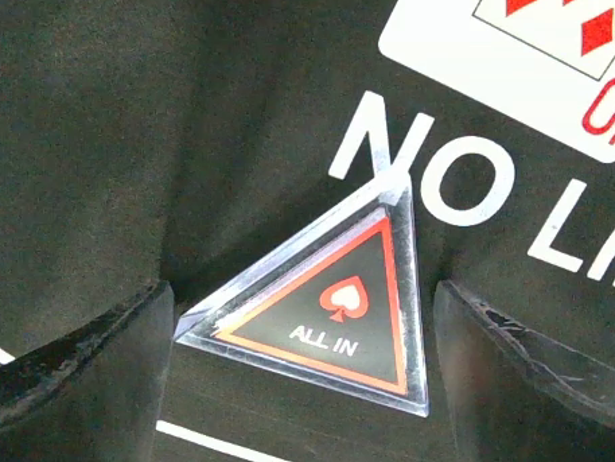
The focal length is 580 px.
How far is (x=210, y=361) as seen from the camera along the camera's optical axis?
0.532ft

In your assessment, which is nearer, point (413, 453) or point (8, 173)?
point (8, 173)

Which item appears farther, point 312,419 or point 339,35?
point 312,419

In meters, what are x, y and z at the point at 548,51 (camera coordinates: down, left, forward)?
(-0.038, -0.052, 0.123)

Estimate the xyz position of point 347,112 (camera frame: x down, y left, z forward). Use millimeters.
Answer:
(-27, -9, 130)

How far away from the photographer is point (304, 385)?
16.6 centimetres

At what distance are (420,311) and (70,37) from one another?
0.349 ft

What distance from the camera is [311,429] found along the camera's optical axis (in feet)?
0.57

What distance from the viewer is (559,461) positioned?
0.08 m

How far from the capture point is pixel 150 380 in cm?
12.6

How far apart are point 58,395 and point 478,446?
0.257 ft

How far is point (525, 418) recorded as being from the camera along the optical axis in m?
0.09

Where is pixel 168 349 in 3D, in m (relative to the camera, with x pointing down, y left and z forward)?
(0.029, 0.034, 0.143)

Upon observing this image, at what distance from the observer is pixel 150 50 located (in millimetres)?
124

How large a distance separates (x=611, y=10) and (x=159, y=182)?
10.6 cm

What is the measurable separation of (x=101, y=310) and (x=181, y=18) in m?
0.08

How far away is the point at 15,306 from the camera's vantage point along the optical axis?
0.509 feet

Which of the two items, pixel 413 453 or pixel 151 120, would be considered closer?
pixel 151 120

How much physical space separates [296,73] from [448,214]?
50 mm

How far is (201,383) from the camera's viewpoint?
0.17 m

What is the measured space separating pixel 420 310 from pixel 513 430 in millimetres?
60

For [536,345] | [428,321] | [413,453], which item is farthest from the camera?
[413,453]

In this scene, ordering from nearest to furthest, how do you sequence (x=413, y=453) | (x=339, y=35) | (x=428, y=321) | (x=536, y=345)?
(x=536, y=345)
(x=339, y=35)
(x=428, y=321)
(x=413, y=453)
